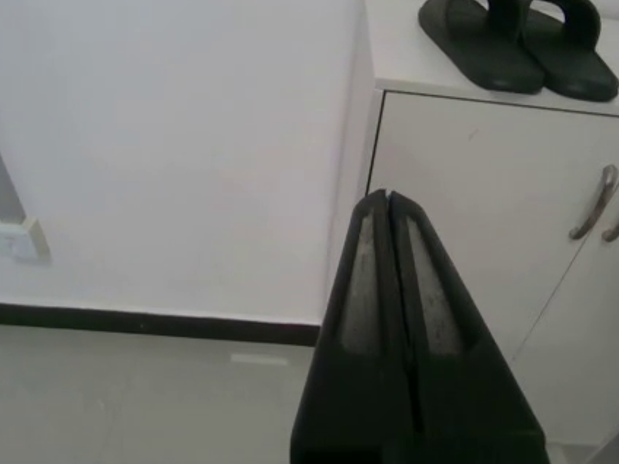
Question: Please report the distance between the lens and the surface at (x=609, y=0). Answer in cm.
Answer: Approx. 50.0 cm.

Question: Not the pixel distance, the real one: how far is the surface at (x=156, y=337) from the surface at (x=121, y=53) (cm)?
Answer: Approx. 50.7 cm.

Question: Estimate the distance between the camera and the surface at (x=156, y=337). Answer in cm.
Answer: Approx. 87.7 cm.

Question: How much distance separates the camera from the surface at (x=297, y=169) (cm)?
Answer: Approx. 64.8 cm.

Question: Camera-wise, the surface at (x=231, y=250) or the surface at (x=475, y=242), which is closer?
Answer: The surface at (x=475, y=242).

Question: Which is at a greater distance from the camera, the surface at (x=41, y=188) or the surface at (x=121, y=53)?
Answer: The surface at (x=41, y=188).

